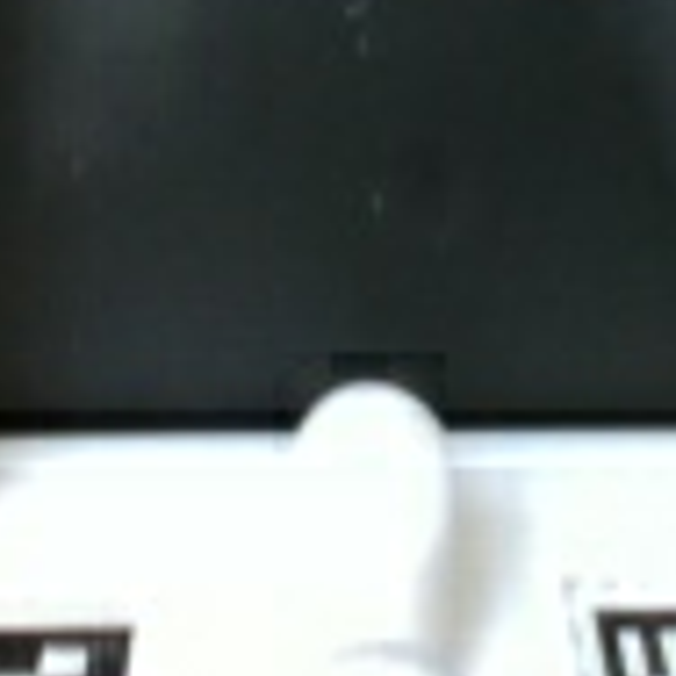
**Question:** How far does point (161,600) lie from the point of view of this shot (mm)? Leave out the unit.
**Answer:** 141

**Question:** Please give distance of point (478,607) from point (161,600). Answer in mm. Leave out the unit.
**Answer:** 39

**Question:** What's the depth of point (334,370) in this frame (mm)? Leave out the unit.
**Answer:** 154

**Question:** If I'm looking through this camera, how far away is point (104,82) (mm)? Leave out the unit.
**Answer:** 142

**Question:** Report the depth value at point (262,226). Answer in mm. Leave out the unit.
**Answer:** 148

